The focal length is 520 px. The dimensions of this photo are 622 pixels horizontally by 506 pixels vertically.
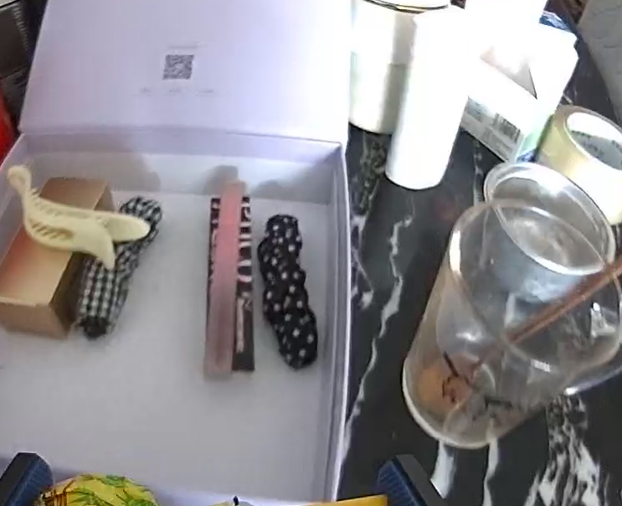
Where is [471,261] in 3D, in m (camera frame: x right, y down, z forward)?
(0.070, 0.002, 0.216)

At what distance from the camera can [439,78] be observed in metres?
0.32

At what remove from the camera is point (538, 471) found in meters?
0.26

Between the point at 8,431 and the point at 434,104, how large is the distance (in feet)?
1.10

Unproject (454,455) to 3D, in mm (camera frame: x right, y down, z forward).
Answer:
(82, 107, 260)

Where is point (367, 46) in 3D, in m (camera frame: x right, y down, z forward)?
(0.046, -0.151, 0.358)

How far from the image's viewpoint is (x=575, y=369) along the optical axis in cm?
17.7

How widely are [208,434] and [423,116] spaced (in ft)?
0.82

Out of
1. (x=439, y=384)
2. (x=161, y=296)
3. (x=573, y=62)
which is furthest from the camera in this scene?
(x=573, y=62)

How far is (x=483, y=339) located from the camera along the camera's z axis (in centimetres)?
18.9

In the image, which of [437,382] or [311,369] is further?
[311,369]

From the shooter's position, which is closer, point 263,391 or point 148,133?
point 263,391

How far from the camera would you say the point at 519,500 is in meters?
0.24

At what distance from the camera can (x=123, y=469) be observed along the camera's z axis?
0.760ft

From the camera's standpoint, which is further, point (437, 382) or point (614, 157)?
point (614, 157)

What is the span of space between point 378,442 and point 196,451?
9.7 cm

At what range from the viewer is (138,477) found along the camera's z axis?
230mm

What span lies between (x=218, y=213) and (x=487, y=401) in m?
0.20

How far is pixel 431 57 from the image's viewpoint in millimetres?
311

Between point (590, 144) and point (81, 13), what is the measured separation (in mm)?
429

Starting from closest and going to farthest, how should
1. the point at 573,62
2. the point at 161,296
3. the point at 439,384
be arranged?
the point at 439,384, the point at 161,296, the point at 573,62

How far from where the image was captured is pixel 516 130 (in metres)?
0.40

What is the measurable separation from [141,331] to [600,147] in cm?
41.2
